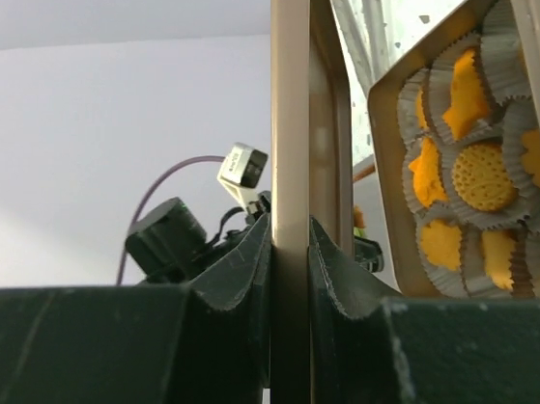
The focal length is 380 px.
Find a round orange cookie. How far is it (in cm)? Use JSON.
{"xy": [480, 177], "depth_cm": 25.9}
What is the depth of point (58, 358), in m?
0.03
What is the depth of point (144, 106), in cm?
87.0
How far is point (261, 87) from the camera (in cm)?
92.2
